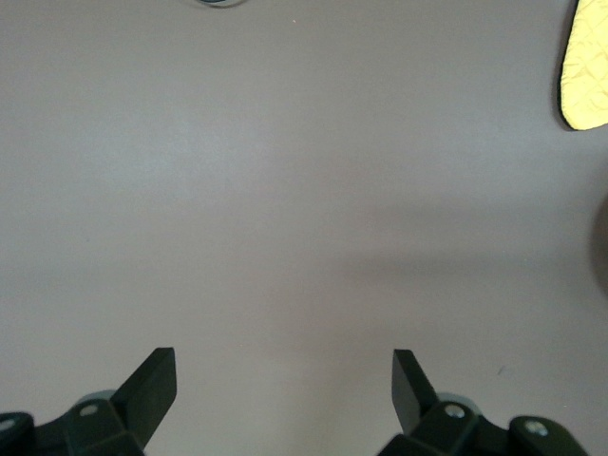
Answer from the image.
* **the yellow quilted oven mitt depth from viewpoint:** 22.3 inches.
